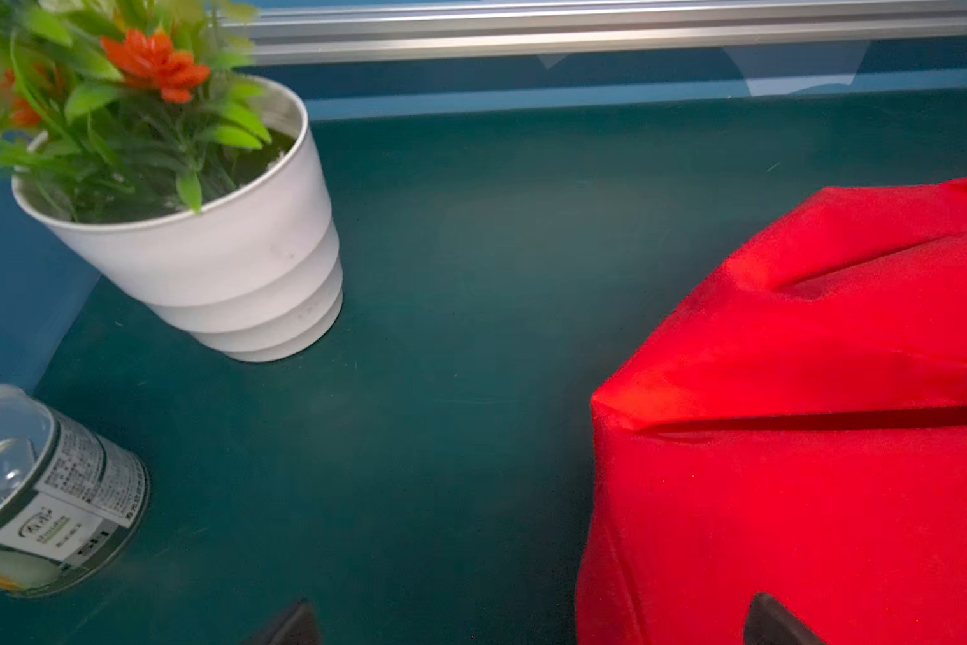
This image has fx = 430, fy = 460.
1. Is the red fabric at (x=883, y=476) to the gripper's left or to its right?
right
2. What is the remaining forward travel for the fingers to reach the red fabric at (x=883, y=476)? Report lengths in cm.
8.2
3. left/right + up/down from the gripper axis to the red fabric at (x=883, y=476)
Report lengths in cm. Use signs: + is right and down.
15.7, 3.4
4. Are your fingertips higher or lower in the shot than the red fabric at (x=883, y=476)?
lower
